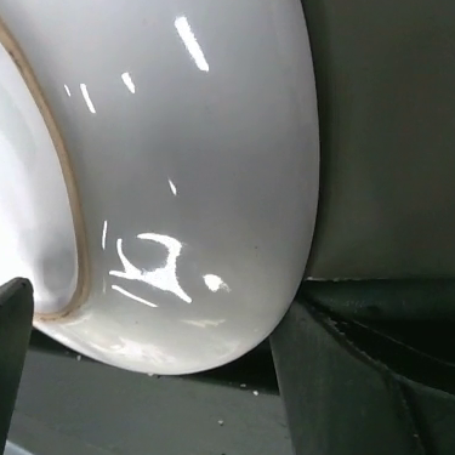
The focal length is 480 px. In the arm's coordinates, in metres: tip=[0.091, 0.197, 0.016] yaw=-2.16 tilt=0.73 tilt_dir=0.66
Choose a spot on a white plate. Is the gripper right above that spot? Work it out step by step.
White plate: pixel (161, 40)
Going straight down, the gripper lands at: (148, 288)
Error right in the picture ≈ 0.012 m
Error up in the picture ≈ 0.080 m
Picture right, in the arm's axes = (cos(yaw), sin(yaw)) = (cos(-2.16), sin(-2.16)) = (-0.556, -0.831)
Picture up, in the arm's axes = (-sin(yaw), cos(yaw)) = (0.831, -0.556)
Move = error right × picture right + error up × picture up = 0.012 × (-0.556, -0.831) + 0.080 × (0.831, -0.556) = (0.060, -0.054) m
Goal = tip + move = (0.091, 0.197) + (0.060, -0.054) = (0.151, 0.143) m
Length of the move = √(0.060² + (-0.054)²) = 0.081 m
Lined up (within 0.02 m)? 0.081 ≥ 0.02, so no
